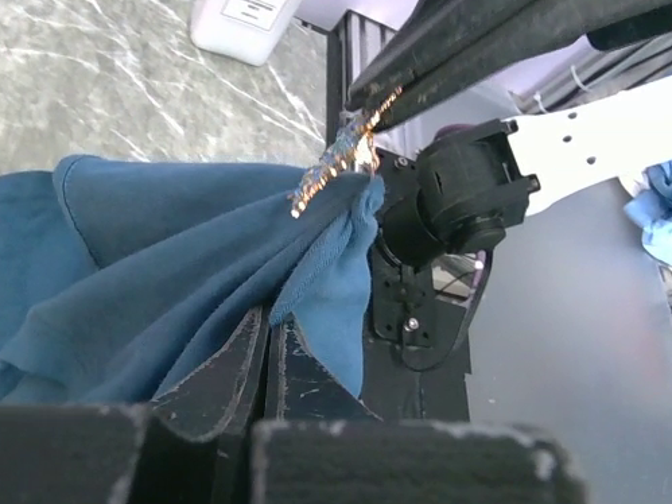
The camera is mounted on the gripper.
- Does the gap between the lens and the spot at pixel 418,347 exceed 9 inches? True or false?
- true
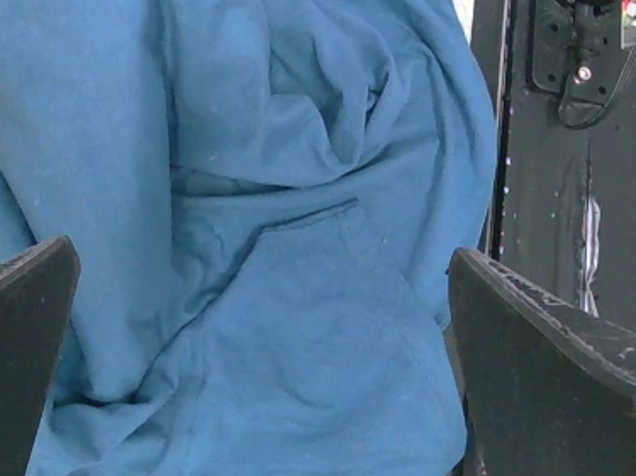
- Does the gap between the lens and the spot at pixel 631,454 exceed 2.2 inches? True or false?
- true
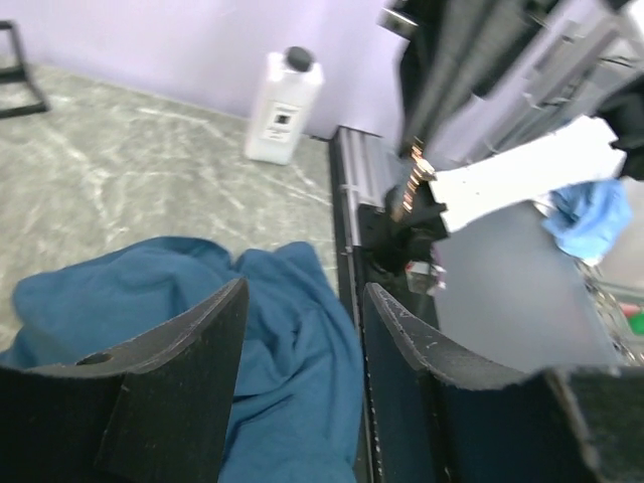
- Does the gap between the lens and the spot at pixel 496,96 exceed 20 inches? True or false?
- true
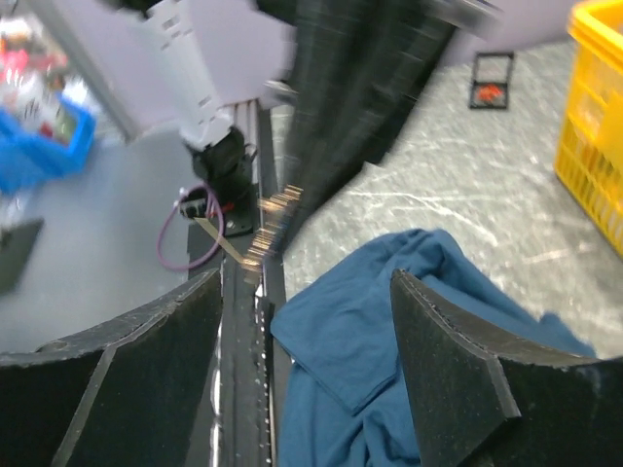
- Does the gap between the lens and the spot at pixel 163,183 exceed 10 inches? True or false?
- true
